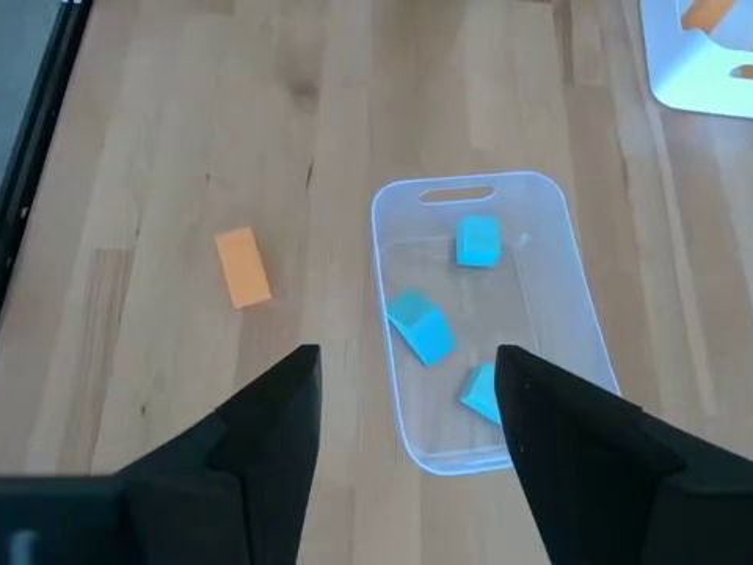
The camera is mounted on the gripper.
distance from camera to the orange block at (x=247, y=280)? A rough figure will do.
about 404 mm
In the direction the fingers point, how far is the white plastic tub at (x=518, y=303) ahead of the jaws? A rough figure will do.
about 290 mm
With respect to the gripper, is the orange block at (x=247, y=280) located on the left or on the right?
left
gripper has to go left to reach the white plastic tub at (x=518, y=303)? (Y/N)
N
